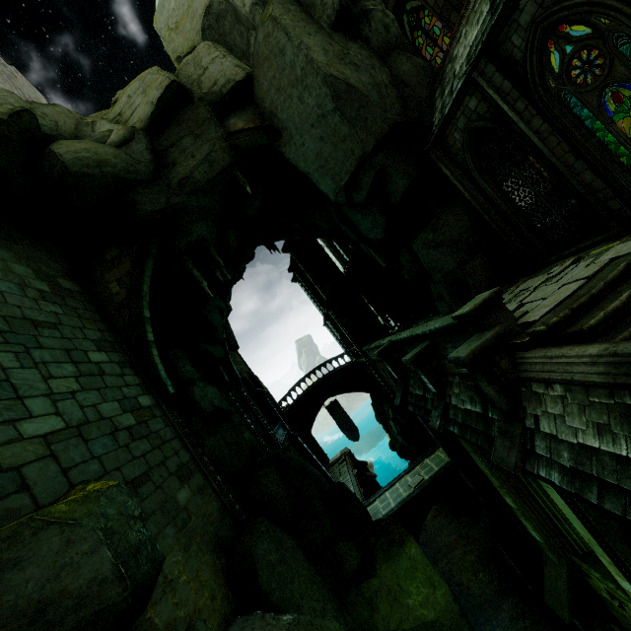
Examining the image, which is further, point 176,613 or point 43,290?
point 43,290

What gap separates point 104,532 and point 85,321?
327 inches

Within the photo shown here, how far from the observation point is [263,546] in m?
9.05

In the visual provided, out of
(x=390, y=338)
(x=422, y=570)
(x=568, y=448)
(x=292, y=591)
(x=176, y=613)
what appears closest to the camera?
(x=568, y=448)

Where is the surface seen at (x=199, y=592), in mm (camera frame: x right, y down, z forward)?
(-2654, 6335, 7227)

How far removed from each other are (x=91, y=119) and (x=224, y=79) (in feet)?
18.3

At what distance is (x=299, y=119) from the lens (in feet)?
39.5

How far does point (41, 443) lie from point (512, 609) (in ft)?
61.9

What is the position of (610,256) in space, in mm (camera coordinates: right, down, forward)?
(6383, -1268, 6820)

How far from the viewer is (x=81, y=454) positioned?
681 centimetres

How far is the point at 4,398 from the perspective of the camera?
19.9 feet

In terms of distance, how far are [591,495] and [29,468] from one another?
9393mm

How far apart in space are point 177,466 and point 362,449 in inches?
2525

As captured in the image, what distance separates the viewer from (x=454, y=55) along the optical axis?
9.59m

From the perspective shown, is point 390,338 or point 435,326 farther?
point 390,338

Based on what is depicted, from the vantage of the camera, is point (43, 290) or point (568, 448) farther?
point (43, 290)

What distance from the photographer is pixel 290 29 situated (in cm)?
1084

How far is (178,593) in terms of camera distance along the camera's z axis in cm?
672

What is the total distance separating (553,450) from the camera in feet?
18.6

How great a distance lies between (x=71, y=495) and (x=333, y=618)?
29.0 feet

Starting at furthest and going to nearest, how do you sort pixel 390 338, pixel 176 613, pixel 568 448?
pixel 390 338 → pixel 176 613 → pixel 568 448

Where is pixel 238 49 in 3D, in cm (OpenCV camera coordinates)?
(-332, -1140, 1353)

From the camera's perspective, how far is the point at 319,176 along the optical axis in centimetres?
1291
